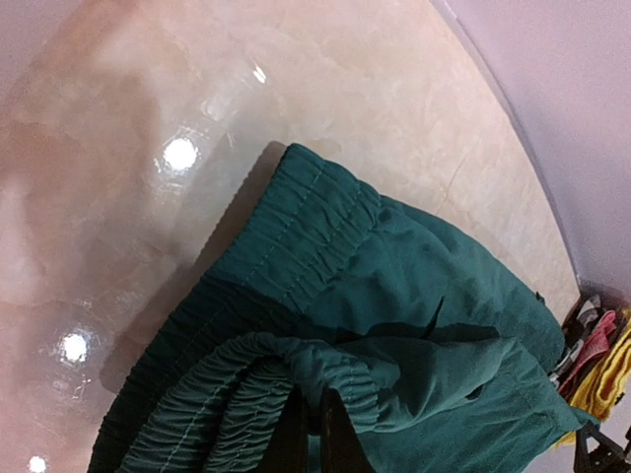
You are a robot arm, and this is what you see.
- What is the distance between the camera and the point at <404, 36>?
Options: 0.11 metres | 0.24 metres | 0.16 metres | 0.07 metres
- 0.16 metres
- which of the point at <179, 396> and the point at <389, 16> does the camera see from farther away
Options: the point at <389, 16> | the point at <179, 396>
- the point at <389, 16>
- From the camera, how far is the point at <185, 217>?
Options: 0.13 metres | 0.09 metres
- 0.13 metres
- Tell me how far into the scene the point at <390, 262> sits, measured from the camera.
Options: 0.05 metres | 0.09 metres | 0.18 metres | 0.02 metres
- 0.18 metres
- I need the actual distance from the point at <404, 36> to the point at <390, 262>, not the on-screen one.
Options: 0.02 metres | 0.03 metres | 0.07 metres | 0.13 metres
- 0.13 metres
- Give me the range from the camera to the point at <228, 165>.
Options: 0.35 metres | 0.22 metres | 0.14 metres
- 0.14 metres
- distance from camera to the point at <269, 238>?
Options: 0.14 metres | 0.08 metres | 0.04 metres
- 0.14 metres
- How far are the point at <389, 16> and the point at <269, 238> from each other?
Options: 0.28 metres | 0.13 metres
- 0.13 metres
